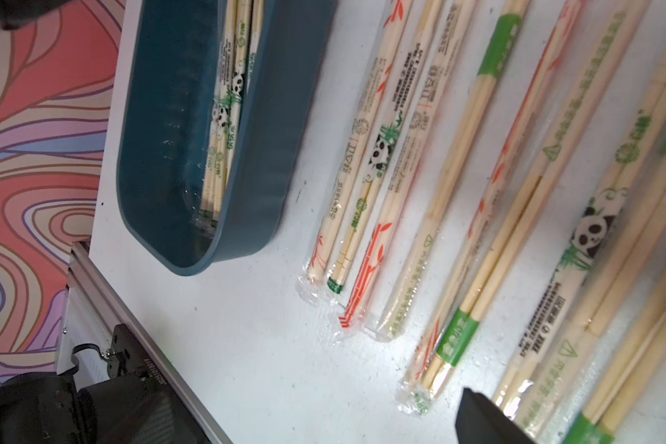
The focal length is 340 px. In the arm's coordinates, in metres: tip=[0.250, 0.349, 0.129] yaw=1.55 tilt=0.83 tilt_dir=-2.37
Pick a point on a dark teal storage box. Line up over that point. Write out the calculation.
Dark teal storage box: pixel (173, 66)
Spot straight below the gripper: (449, 337)
Error right in the picture ≈ -0.229 m
Error up in the picture ≈ 0.194 m
Picture right, in the arm's axes = (cos(yaw), sin(yaw)) = (cos(1.55), sin(1.55)) = (0.021, 1.000)
Picture up, in the arm's axes = (-sin(yaw), cos(yaw)) = (-1.000, 0.021)
Move = error right × picture right + error up × picture up = -0.229 × (0.021, 1.000) + 0.194 × (-1.000, 0.021) = (-0.199, -0.225) m
New position = tip + move = (0.250, 0.349) + (-0.199, -0.225) = (0.051, 0.124) m
Length of the move = √((-0.199)² + (-0.225)²) = 0.300 m
Lined up already (within 0.02 m)? 0.300 ≥ 0.02, so no
